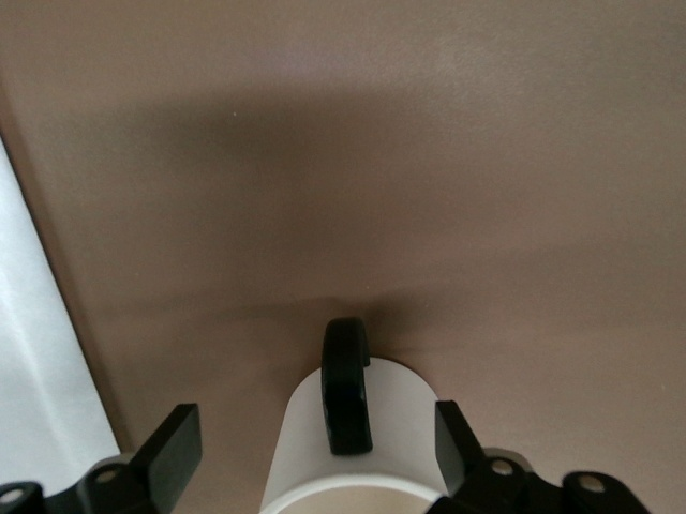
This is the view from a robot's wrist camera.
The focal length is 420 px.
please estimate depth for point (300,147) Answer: approximately 7.4 inches
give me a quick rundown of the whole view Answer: A white mug with a black handle is at the bottom of the frame, between two black gripper fingers. Behind it is a mostly bare brown surface with soft shadows. A pale, silvery-white area shows along the left edge.
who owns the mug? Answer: Can't tell from the photo, nothing visible shows who it belongs to.
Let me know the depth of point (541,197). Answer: approximately 7.5 inches
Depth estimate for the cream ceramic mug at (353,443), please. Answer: approximately 5.9 inches
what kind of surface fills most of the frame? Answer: It's a plain, smooth brown surface with some soft shadows on it.
